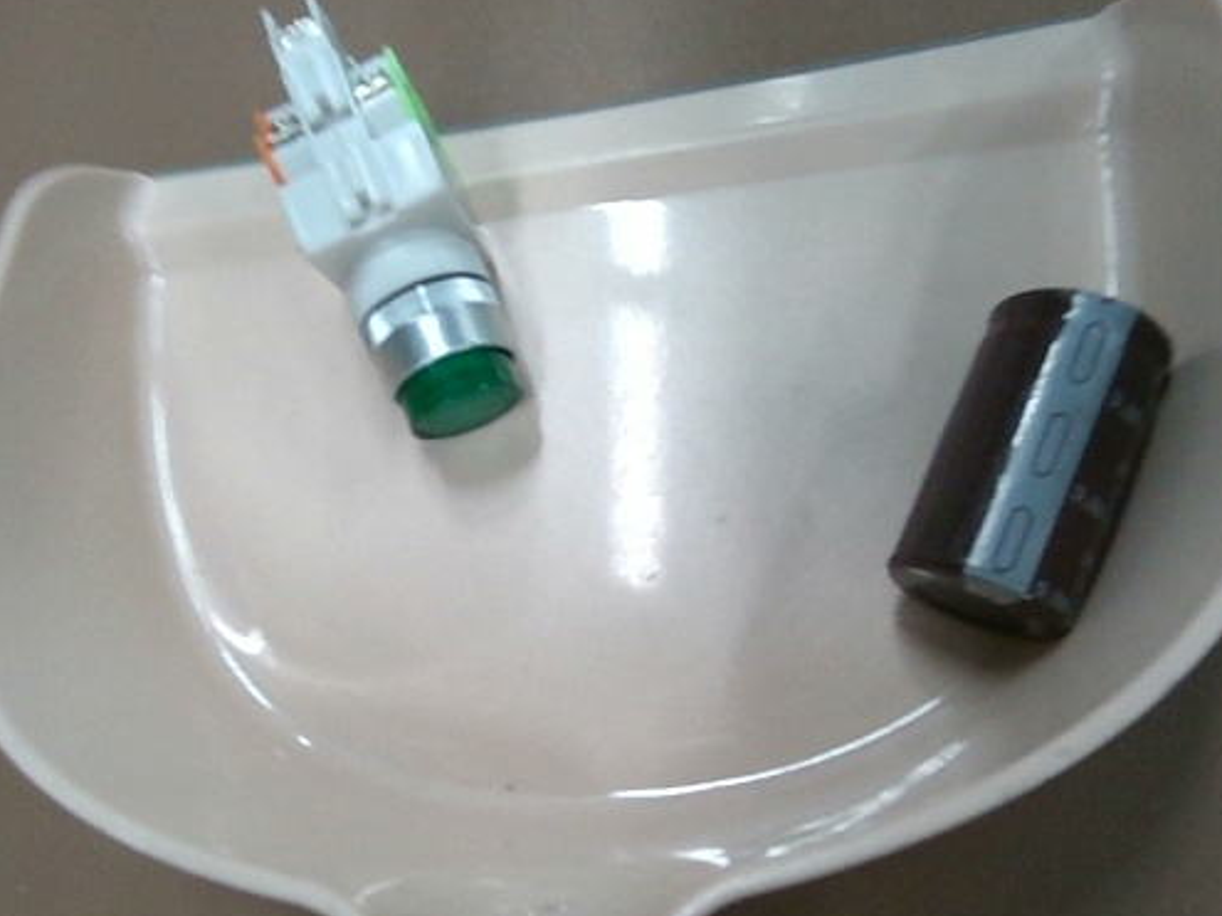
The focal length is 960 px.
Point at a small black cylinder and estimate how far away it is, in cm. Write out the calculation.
Position in the image: (1013, 522)
Endpoints: (973, 618), (1105, 296)
Size in the image = √((1105 - 973)² + (618 - 296)²) = 348 px
Actual size ≈ 6.0 cm
Distance from the camera = focal length × actual size / size in the image = 960 × 6.0 / 348 = 16.6 cm
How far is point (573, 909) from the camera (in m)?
0.135
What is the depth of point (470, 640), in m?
0.196
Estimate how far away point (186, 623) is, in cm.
20.0
